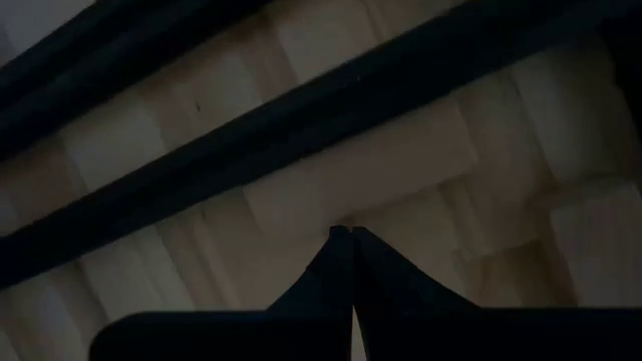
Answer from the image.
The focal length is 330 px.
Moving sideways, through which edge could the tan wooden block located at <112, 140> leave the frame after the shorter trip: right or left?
Left.
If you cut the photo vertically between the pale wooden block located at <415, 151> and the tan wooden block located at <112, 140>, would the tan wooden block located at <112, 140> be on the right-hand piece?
No.
